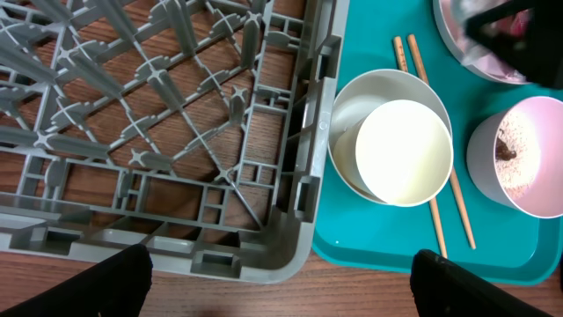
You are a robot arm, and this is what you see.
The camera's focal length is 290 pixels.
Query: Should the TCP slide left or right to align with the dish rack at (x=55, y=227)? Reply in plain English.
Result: That's left.
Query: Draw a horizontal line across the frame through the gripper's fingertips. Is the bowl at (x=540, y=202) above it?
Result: Yes.
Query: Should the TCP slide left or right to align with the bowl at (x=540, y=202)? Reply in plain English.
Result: That's right.
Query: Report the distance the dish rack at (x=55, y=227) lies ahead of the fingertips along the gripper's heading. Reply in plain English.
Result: I'd say 0.066 metres.
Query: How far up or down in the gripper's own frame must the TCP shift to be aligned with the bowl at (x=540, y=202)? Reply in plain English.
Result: The gripper should go 0.099 metres down.
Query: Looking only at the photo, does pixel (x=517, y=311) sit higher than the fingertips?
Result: No.
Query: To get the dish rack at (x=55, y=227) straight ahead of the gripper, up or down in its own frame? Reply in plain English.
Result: Go down.
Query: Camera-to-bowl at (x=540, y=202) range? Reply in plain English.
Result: Looks like 0.297 metres.
